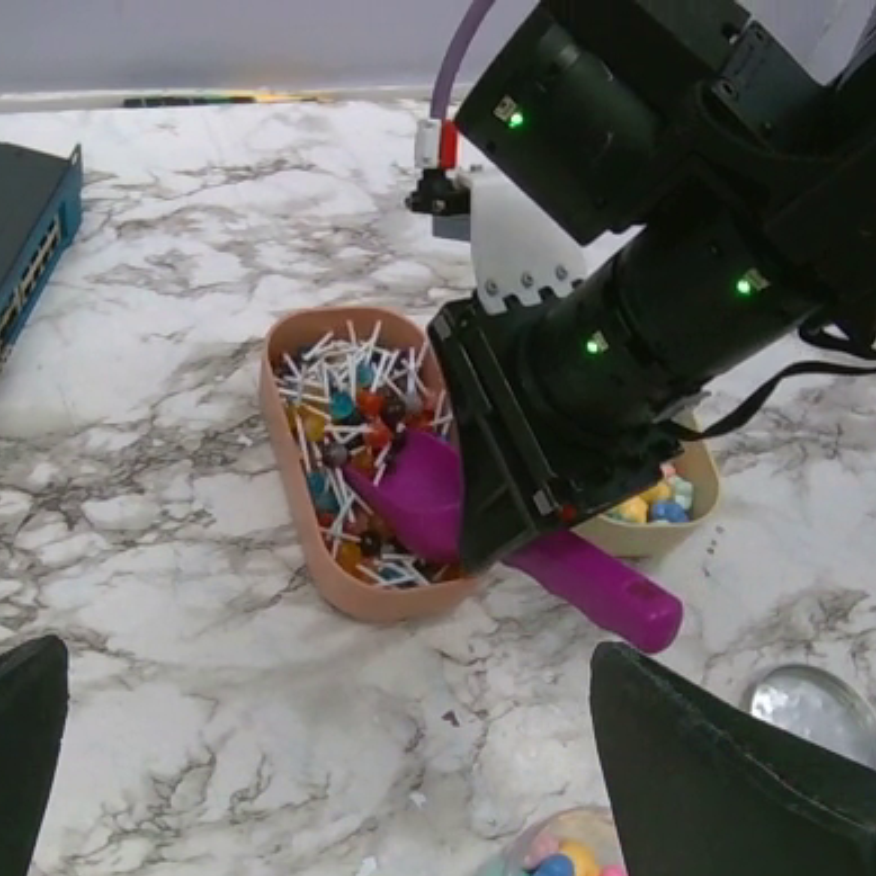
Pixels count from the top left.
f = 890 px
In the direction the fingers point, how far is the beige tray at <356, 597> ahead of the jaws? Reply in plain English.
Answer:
About 18.7 cm along the axis.
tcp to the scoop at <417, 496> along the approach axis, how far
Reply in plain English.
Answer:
24.2 cm along the approach axis.
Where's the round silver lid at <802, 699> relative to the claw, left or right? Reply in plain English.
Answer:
The round silver lid at <802, 699>? right.
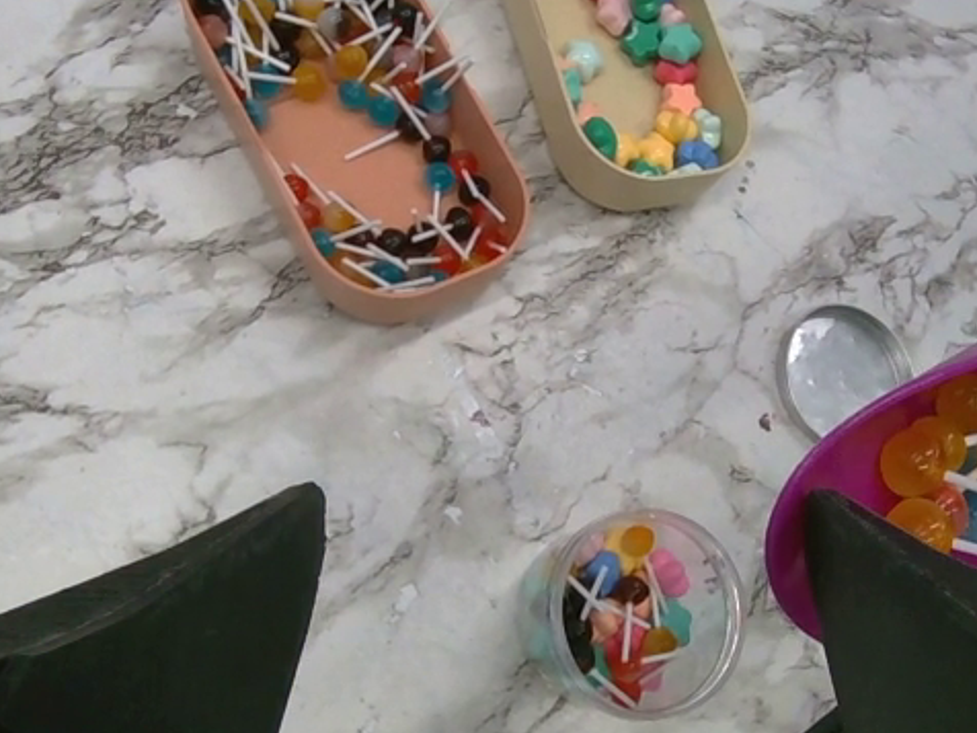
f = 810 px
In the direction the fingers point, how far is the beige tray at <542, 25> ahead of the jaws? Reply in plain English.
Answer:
About 31.7 cm along the axis.
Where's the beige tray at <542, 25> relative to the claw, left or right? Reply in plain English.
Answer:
The beige tray at <542, 25>? left.
